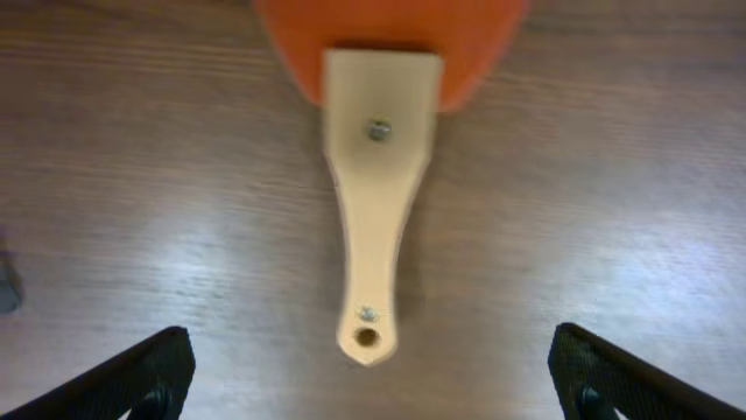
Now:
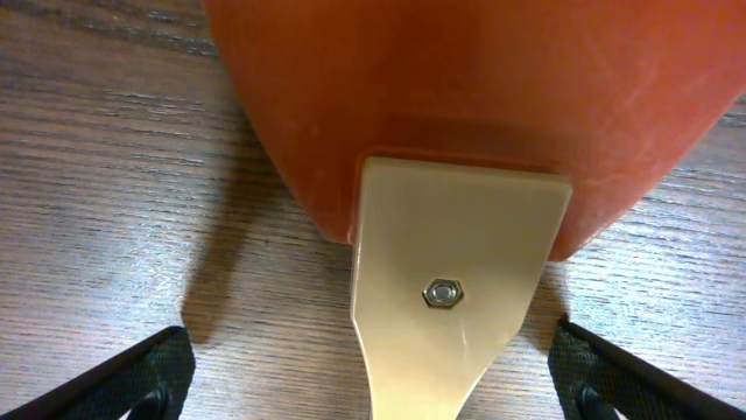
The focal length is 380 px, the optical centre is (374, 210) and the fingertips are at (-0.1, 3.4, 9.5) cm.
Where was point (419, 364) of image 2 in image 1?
[370, 180]
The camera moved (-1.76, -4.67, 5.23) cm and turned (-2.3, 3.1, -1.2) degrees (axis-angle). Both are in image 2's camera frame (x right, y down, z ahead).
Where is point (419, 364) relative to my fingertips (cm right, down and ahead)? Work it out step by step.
Same point in image 1: (370, 180)
Lens distortion: small
Corrected for the turn = (370, 180) rotated by (2.3, -3.1, 1.2) degrees = (350, 164)
Parallax in y = 164 − 364 = -200 px
Pixels from centre = 164 − 210 = -46 px
Depth = (focal length × move down − pixels from centre × move ahead) / parallax = (380 × (-4.67) − (-46) × 5.23) / (-200) = (-1774.6 − (-240.58)) / (-200) = -1534.02 / (-200) = 7.7 cm
Right of the camera = (x − centre x) × depth / focal length = (419 − 374) × 7.7 / 380 = 0.9 cm
Down from the camera = (y − centre y) × depth / focal length = (364 − 210) × 7.7 / 380 = 3.1 cm
From the fingertips = (right, down, depth) − fingertips = (0.9, 3.1, 7.7) − (-0.1, 3.4, 9.5) = (1.0, -0.3, -1.8) cm
Between the fingers? maybe
